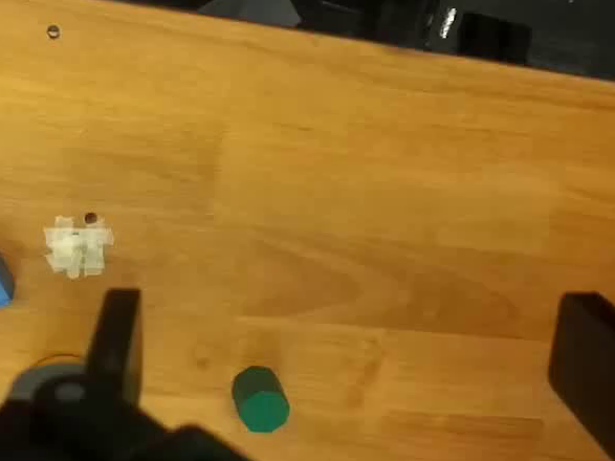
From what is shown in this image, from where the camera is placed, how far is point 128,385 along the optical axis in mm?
125

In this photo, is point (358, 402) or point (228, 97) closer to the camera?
point (228, 97)

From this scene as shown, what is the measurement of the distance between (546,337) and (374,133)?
246mm

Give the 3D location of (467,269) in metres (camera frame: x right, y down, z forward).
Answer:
(0.125, 0.031, 0.637)

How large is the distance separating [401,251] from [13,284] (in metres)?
0.30

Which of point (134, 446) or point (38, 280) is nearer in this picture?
point (134, 446)

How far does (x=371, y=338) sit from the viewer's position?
0.64 metres

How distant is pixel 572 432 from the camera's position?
728 millimetres

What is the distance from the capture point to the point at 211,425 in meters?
0.63

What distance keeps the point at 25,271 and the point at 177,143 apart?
146 mm

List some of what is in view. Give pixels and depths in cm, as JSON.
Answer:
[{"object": "green block", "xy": [259, 399], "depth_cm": 58.2}]

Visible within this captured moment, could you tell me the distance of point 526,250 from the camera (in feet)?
2.11

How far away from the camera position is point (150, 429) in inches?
4.01

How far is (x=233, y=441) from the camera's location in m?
0.64

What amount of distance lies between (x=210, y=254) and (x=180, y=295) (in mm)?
40

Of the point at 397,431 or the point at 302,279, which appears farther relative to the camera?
the point at 397,431

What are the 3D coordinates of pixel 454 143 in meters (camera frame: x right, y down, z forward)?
(0.107, -0.065, 0.592)

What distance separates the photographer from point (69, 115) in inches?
19.93
